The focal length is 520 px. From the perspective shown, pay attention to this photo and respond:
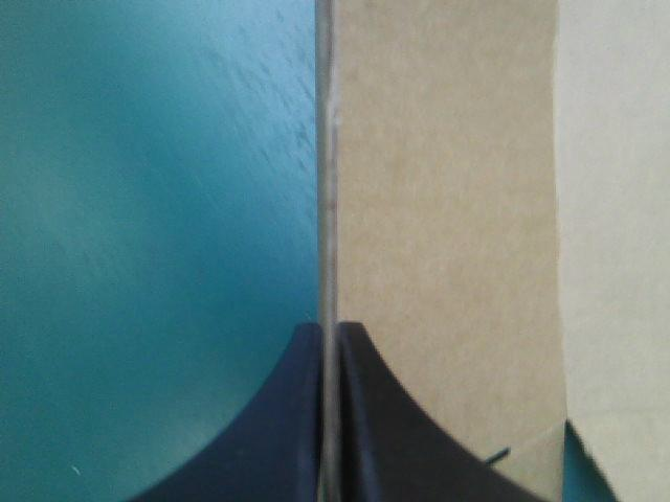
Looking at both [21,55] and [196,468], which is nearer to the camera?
[196,468]

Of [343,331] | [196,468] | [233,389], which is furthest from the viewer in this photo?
[233,389]

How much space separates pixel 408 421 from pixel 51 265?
34.7 cm

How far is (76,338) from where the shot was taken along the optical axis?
0.351m

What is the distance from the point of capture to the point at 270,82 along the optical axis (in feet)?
1.178

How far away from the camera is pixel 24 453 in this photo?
1.134ft

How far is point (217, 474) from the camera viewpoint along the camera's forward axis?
0.063 metres

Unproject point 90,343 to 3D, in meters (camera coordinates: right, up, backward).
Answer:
(-0.161, -0.080, -0.350)

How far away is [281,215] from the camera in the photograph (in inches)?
13.67

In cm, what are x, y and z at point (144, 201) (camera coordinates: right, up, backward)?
(-12.8, 1.6, -35.8)

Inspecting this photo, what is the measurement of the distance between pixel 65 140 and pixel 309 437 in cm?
35.8

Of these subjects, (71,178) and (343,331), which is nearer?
(343,331)

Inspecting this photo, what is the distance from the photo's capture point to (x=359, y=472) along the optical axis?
6.6cm

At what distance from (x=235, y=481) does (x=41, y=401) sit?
35.1cm

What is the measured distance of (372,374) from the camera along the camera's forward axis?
0.300 feet

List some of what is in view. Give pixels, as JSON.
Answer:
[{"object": "wall", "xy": [440, 209]}]

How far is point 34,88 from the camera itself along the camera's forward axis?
14.69 inches

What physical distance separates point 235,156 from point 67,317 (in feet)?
0.516
